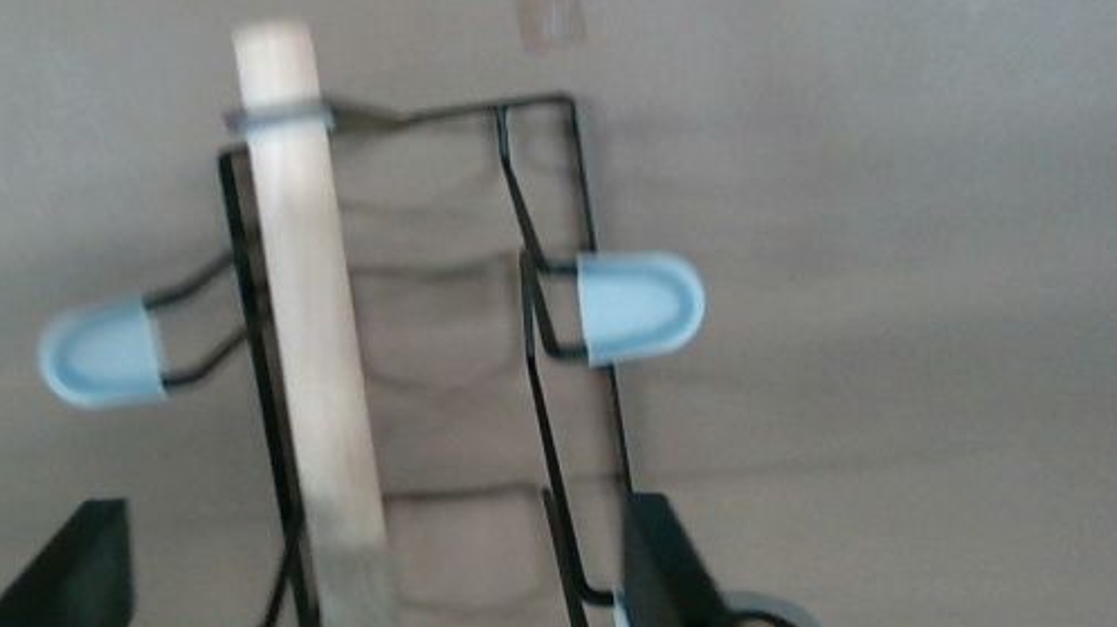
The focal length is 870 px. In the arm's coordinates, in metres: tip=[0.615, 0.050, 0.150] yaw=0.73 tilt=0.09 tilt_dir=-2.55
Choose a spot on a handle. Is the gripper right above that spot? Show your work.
Handle: pixel (322, 428)
Where the gripper would land: (392, 477)
Gap right in the picture: about -0.012 m
Gap up in the picture: about 0.013 m
Picture right, in the arm's axes = (cos(yaw), sin(yaw)) = (cos(0.73), sin(0.73)) = (0.745, 0.667)
Picture up, in the arm's axes = (-sin(yaw), cos(yaw)) = (-0.667, 0.745)
Move = gap right * picture right + gap up * picture up = -0.012 * (0.745, 0.667) + 0.013 * (-0.667, 0.745) = (-0.018, 0.002) m
Target = tip + move = (0.615, 0.050) + (-0.018, 0.002) = (0.597, 0.052) m
Distance to move = sqrt((-0.018)^2 + 0.002^2) = 0.018 m
Lined up (within 0.02 m)? 0.018 < 0.02, so yes
